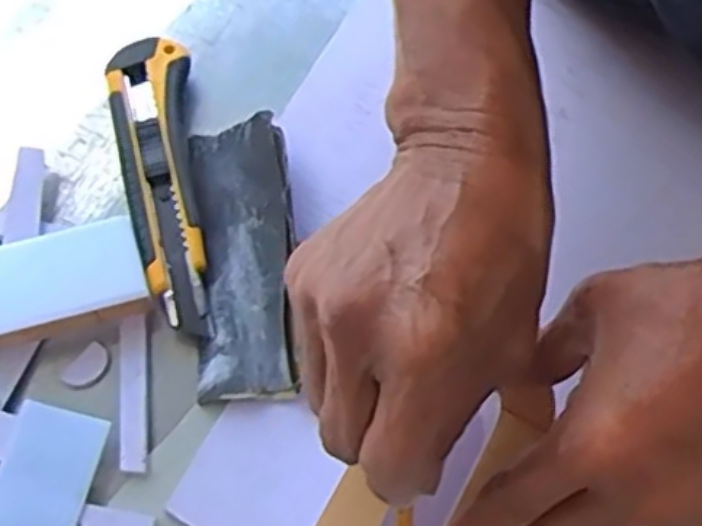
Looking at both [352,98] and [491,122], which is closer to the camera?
[491,122]

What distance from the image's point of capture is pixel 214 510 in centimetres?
38.5

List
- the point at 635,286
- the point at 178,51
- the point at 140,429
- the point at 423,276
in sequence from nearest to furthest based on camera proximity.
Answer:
the point at 423,276 → the point at 635,286 → the point at 140,429 → the point at 178,51

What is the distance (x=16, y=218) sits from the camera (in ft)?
1.423

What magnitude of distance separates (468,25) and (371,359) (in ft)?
0.379

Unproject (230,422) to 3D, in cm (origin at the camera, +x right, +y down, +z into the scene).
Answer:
(-5.3, 7.0, 39.8)

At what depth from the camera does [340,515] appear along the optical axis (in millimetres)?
340

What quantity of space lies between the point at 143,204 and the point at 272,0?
5.80 inches

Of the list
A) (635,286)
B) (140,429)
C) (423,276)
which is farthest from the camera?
(140,429)

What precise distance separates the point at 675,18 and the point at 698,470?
0.198 metres

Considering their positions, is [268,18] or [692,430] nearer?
[692,430]

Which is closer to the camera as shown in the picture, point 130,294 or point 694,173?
point 130,294

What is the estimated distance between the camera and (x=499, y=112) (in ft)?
0.980

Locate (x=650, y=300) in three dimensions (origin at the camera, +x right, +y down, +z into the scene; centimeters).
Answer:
(9.9, 1.2, 30.1)

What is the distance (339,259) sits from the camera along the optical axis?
0.954 ft

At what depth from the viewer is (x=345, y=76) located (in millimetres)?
476

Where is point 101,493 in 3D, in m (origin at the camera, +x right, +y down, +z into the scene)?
(-0.106, 0.098, 0.386)

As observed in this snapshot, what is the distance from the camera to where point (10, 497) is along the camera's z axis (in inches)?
14.94

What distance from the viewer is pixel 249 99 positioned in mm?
470

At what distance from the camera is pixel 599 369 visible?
29.7cm

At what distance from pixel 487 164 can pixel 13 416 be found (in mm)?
237

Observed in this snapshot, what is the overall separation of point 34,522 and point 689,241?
0.345 metres

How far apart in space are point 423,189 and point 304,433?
14.6 centimetres
